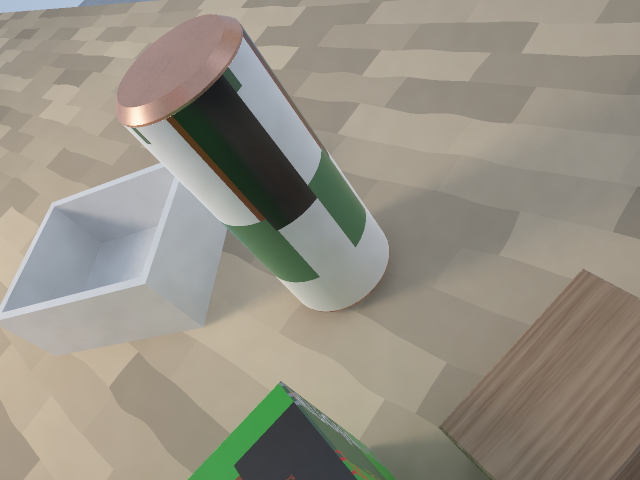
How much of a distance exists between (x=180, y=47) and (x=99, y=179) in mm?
314

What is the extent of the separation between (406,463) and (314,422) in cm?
6.7

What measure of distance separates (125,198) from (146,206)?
0.54 inches

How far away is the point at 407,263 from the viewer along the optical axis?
26.2 centimetres

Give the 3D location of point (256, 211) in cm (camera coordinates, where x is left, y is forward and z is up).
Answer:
(2.4, 20.7, 1.1)

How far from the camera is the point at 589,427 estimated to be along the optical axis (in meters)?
0.154

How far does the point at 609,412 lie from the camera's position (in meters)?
0.154

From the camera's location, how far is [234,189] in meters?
0.198

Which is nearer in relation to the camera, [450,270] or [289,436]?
[289,436]

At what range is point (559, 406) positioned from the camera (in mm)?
161

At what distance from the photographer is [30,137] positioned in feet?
2.011

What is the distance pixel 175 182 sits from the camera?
31.4cm

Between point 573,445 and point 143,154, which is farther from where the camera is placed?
point 143,154

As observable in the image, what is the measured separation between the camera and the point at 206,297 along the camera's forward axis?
31.2 centimetres

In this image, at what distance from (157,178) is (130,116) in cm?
16.3

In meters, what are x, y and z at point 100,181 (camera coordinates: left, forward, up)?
(0.184, 0.467, 0.049)

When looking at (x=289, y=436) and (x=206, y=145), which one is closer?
(x=289, y=436)
